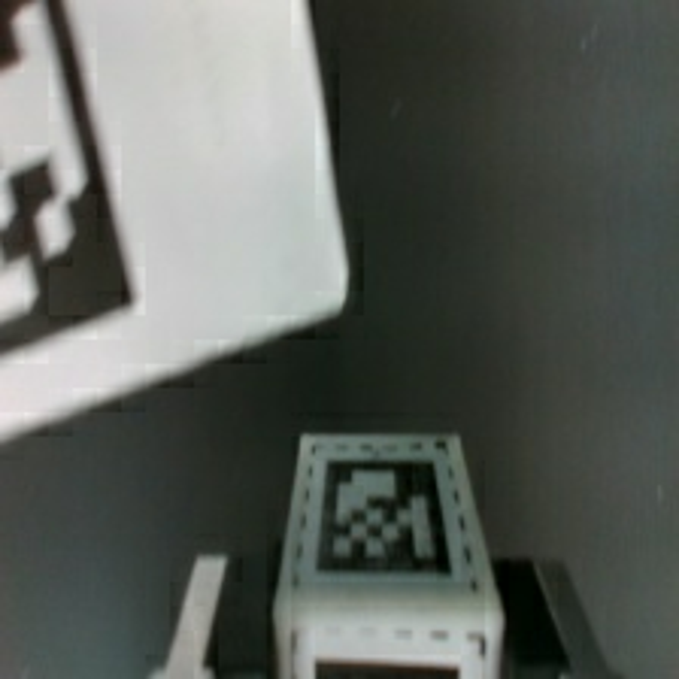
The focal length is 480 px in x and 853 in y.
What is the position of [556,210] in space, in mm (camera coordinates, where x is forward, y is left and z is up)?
(114, -50, 16)

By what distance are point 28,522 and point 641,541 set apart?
163 millimetres

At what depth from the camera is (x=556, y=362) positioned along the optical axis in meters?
0.120

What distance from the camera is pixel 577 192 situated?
0.371 ft

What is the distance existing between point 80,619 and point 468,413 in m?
0.110

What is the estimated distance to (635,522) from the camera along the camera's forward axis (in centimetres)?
12.8

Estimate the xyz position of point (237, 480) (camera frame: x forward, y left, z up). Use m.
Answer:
(0.125, 0.028, -0.022)

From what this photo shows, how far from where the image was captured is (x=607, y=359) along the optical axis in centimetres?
12.0

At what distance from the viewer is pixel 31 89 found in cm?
10.8

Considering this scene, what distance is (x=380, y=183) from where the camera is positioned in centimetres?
11.2

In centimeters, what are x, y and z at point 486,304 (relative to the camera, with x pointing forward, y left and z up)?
(11.8, -3.5, 0.4)

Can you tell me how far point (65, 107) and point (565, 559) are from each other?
14.0 centimetres

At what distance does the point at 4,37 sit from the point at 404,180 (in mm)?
92

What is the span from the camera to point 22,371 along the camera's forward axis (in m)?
0.120

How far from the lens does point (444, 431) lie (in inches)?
4.86

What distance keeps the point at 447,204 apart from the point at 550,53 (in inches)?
1.13

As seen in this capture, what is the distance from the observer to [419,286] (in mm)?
117

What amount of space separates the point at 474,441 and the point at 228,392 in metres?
0.063
